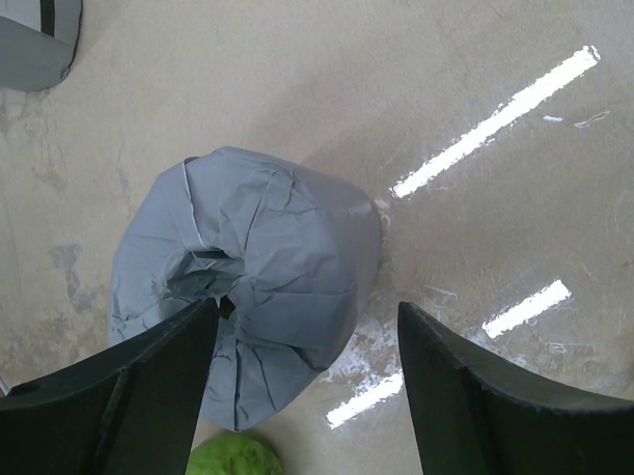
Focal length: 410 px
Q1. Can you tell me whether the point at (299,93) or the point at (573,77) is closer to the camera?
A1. The point at (573,77).

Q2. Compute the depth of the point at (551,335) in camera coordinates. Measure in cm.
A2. Approximately 22.5 cm.

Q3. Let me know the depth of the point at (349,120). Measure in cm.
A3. Approximately 24.9 cm.

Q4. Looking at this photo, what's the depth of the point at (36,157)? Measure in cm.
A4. Approximately 32.1 cm.

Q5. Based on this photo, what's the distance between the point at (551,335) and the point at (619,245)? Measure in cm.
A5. Approximately 6.1 cm.

